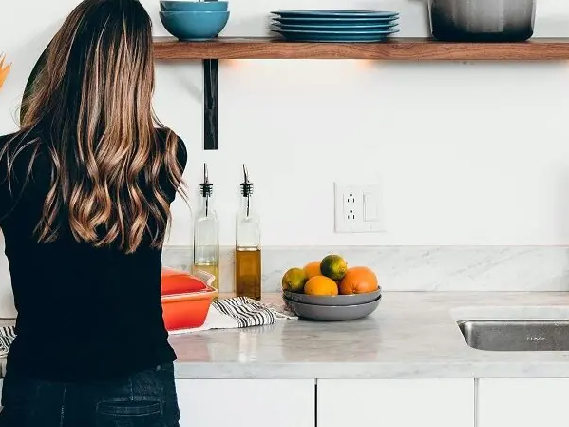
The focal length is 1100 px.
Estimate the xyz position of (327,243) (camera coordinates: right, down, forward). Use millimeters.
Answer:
(103, 73, 2627)

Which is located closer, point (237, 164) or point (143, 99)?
point (143, 99)

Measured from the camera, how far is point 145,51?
1.82 meters

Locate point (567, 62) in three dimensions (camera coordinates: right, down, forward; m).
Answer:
(0.67, -0.35, 2.57)

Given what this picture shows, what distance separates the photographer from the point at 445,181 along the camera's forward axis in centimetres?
261

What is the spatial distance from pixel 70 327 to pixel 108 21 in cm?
50

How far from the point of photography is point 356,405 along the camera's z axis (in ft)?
6.69

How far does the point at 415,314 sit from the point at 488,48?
0.59 m

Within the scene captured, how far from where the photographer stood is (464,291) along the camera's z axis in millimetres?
2613

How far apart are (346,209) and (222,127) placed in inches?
13.8

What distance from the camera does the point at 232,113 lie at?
259cm

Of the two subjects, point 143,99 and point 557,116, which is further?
point 557,116

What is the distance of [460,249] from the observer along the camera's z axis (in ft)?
8.52

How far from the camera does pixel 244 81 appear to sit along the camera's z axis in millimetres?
2580

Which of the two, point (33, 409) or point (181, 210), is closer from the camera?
point (33, 409)

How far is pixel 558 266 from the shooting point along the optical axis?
2596 mm

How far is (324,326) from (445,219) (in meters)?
0.51

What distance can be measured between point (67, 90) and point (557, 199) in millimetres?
1317

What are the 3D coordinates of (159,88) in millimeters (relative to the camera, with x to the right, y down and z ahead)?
(-296, -294, 2593)

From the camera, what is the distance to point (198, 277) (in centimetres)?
241

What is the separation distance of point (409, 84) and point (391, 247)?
1.28 ft
